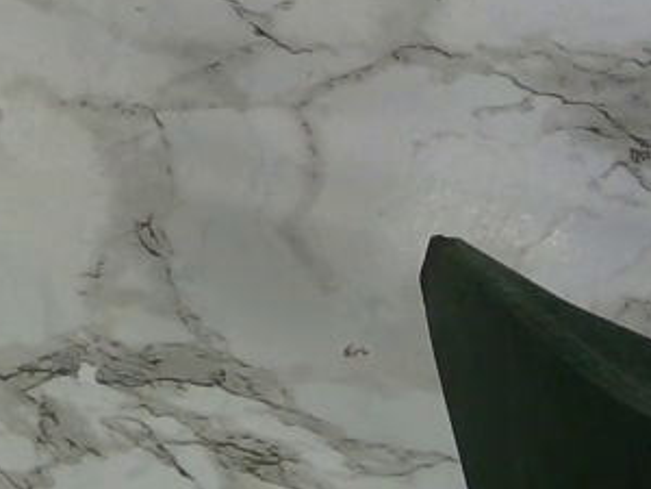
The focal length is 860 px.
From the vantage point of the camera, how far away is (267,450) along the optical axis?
0.906 ft

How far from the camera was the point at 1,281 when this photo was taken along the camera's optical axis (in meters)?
0.255

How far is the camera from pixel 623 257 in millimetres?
254

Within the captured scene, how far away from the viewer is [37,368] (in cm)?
26.5

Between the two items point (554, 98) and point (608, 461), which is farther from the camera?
point (554, 98)

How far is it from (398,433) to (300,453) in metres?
0.031

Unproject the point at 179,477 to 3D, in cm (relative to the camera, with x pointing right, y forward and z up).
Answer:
(-4.8, 28.0, -7.4)

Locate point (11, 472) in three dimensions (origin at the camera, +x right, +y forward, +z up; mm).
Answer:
(-103, 279, -75)

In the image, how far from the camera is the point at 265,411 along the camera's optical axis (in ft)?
0.890

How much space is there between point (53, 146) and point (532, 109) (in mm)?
135

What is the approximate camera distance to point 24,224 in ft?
0.814

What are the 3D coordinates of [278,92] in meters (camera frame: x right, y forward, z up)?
(-0.013, 0.235, 0.042)

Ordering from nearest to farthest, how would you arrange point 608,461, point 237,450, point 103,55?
point 608,461 → point 103,55 → point 237,450

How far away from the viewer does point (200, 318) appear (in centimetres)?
26.0

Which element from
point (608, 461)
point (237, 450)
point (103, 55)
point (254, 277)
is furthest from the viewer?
point (237, 450)

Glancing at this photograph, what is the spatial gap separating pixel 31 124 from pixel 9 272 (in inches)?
1.88

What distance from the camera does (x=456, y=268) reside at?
13.4 centimetres

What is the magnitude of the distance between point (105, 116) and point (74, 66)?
1.7 cm

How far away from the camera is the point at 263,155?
24.1cm

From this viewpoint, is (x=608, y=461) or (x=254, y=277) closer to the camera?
(x=608, y=461)

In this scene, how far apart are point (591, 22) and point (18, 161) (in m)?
0.164

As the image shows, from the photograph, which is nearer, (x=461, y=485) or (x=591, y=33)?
(x=591, y=33)
